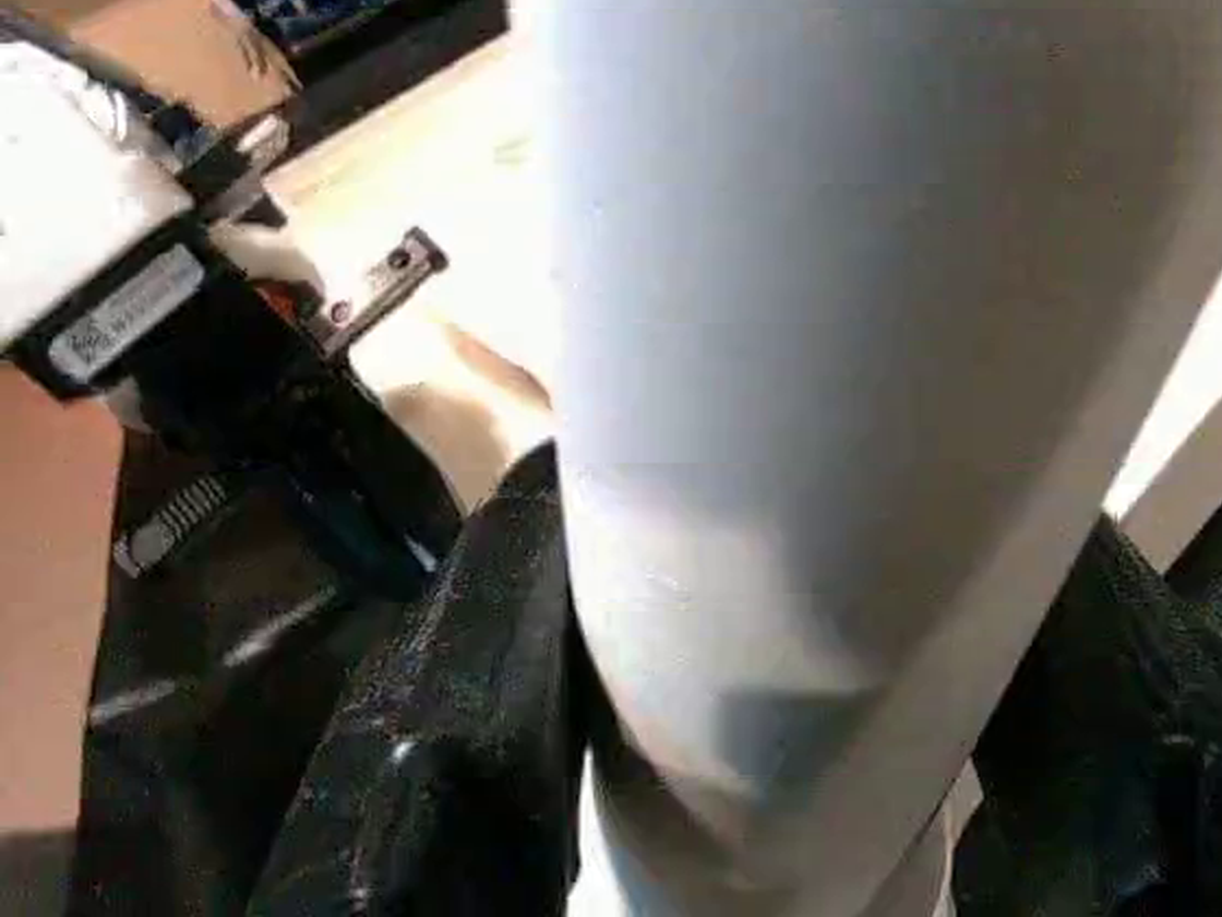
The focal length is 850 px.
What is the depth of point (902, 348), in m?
0.045
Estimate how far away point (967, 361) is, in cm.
4.5
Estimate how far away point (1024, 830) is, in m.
0.076
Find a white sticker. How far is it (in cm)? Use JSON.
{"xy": [171, 278], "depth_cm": 18.5}
